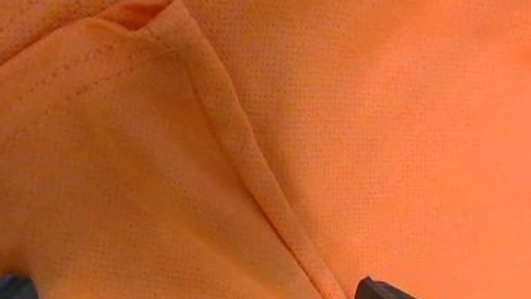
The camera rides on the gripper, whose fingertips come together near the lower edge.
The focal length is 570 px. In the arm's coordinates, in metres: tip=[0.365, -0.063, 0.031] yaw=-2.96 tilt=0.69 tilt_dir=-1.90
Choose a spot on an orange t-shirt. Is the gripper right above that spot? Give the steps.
Orange t-shirt: pixel (235, 94)
Spot straight below the gripper: (178, 281)
Error right in the picture ≈ 0.015 m
Error up in the picture ≈ 0.050 m
Picture right, in the arm's axes = (cos(yaw), sin(yaw)) = (cos(-2.96), sin(-2.96)) = (-0.984, -0.181)
Picture up, in the arm's axes = (-sin(yaw), cos(yaw)) = (0.181, -0.984)
Move = error right * picture right + error up * picture up = 0.015 * (-0.984, -0.181) + 0.050 * (0.181, -0.984) = (-0.006, -0.052) m
Target = tip + move = (0.365, -0.063) + (-0.006, -0.052) = (0.359, -0.115) m
Distance to move = sqrt((-0.006)^2 + (-0.052)^2) = 0.052 m
Lined up (within 0.02 m)? 0.052 >= 0.02, so no
